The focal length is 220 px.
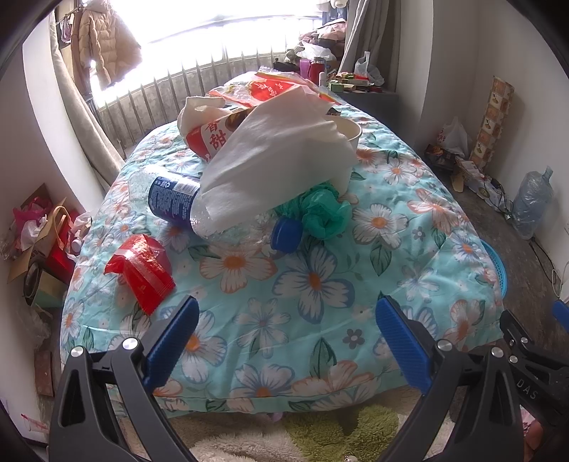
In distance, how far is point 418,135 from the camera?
1.175 meters

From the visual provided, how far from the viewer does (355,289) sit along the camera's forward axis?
195mm

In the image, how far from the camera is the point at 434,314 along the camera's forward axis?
16.7 cm

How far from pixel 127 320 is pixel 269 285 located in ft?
0.545

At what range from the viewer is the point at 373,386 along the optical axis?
0.486 feet

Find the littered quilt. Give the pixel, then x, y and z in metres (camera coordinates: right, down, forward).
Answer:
(320,284), at (0.033, 0.043, 0.200)

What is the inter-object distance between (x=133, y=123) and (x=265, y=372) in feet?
8.968

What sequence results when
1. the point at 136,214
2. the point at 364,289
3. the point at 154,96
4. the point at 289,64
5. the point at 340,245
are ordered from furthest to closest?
the point at 154,96, the point at 289,64, the point at 136,214, the point at 340,245, the point at 364,289

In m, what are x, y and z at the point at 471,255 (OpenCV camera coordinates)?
(0.239, 0.021, 0.205)

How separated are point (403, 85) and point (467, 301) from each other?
155.0 centimetres

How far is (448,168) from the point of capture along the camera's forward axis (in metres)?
1.097

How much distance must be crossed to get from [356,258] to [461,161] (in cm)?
153.5

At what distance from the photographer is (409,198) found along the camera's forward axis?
0.262 metres

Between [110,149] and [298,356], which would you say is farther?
[110,149]

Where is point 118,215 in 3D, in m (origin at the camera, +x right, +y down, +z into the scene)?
(-0.277, -0.039, 0.288)

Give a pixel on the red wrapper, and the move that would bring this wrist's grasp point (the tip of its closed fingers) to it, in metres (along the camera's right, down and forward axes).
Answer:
(142, 270), offset (-0.147, -0.002, 0.061)

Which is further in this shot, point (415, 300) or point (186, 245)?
point (186, 245)

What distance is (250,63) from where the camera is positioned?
68.54 inches

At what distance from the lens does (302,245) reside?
0.225m
